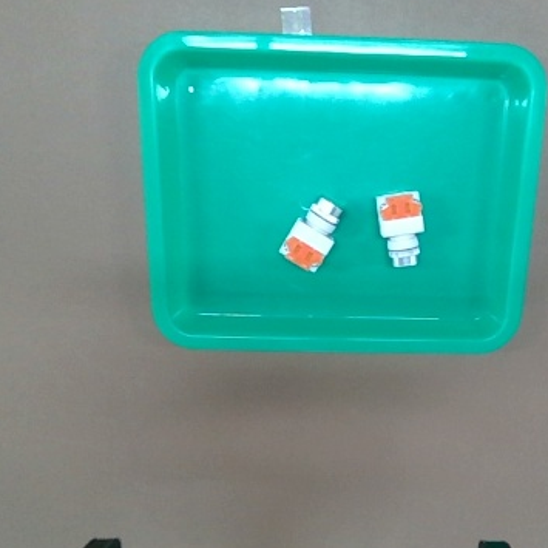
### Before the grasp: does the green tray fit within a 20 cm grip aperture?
no

